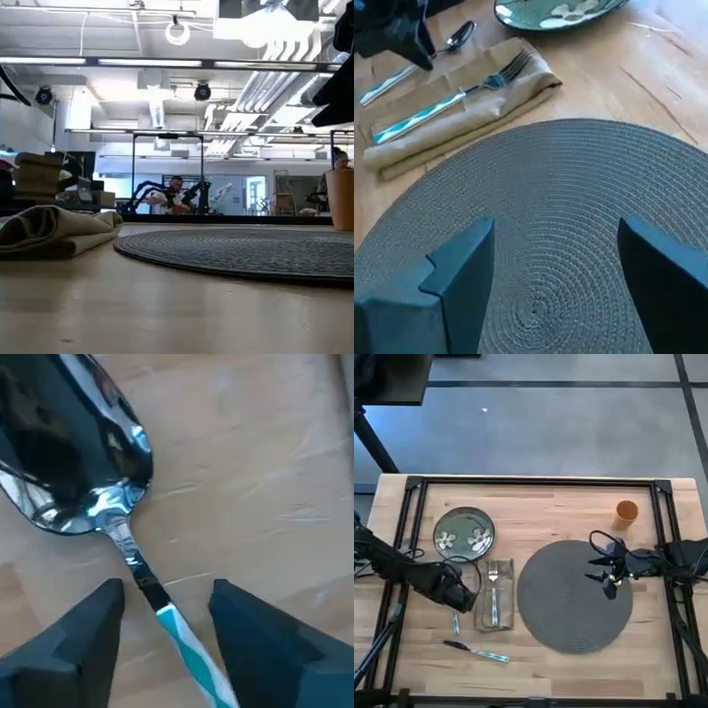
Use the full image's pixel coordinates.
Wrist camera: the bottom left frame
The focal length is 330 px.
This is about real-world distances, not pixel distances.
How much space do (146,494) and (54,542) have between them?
1.37 inches

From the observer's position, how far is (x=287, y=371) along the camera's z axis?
9.6 centimetres

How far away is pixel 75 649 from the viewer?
0.193 ft

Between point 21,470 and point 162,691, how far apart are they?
0.090m

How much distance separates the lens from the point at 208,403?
95 millimetres

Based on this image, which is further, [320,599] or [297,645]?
[320,599]

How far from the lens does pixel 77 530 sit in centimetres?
9.0

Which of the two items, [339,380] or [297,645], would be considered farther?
[339,380]

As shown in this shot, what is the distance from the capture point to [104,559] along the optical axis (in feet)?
0.339

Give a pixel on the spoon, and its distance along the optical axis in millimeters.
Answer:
(72, 461), 83 millimeters

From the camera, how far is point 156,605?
10.0 cm

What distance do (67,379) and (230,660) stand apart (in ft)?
0.272

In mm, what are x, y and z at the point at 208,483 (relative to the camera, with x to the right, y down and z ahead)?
(9, -14, 101)

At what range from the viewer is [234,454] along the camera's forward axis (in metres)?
0.100

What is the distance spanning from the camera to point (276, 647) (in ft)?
0.223

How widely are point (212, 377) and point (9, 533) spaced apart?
0.249 ft

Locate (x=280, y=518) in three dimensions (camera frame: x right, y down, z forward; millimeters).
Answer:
(31, -4, 106)
